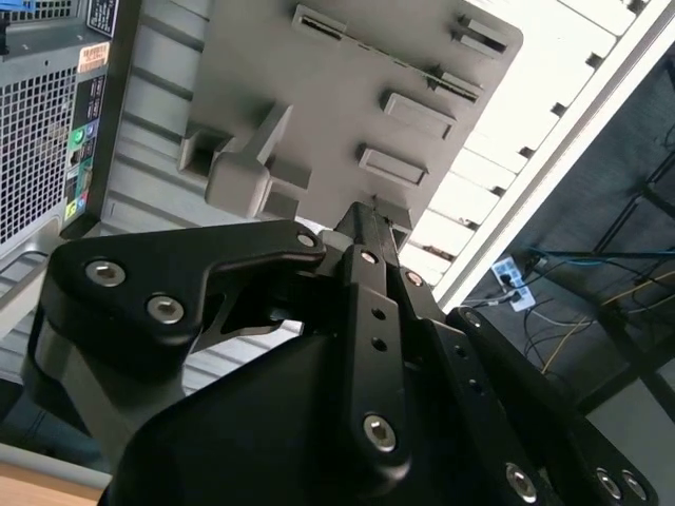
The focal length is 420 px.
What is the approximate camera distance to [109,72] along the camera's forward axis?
314mm

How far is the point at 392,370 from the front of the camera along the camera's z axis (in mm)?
81

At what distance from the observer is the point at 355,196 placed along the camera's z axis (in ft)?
1.223

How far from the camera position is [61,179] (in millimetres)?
317

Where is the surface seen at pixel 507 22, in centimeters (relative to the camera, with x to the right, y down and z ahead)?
(12.3, -16.3, 29.6)

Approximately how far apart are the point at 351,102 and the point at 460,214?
0.144 meters

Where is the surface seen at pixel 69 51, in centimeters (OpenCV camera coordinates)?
(-16.7, -12.4, 25.8)

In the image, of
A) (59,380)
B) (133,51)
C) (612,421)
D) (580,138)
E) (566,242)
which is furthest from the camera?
(612,421)

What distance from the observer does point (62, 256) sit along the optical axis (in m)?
0.074

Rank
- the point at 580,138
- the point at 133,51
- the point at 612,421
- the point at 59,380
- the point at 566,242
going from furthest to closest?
1. the point at 612,421
2. the point at 566,242
3. the point at 580,138
4. the point at 133,51
5. the point at 59,380

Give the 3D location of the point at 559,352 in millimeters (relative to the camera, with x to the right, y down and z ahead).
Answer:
(842, 387, 1561)

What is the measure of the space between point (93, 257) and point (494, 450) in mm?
79

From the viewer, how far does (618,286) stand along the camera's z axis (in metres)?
1.374

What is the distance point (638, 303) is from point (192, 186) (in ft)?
5.148

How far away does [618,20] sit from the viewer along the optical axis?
298 millimetres

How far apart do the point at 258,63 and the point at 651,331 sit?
1.699m

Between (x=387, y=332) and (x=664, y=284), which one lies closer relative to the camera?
(x=387, y=332)

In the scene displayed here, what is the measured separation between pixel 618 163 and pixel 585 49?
1.085m

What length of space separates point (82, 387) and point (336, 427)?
0.149 feet

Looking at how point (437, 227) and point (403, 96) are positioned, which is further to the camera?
point (437, 227)

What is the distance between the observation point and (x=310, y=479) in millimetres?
62

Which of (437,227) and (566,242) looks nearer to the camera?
(437,227)

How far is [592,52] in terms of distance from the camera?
31.2cm
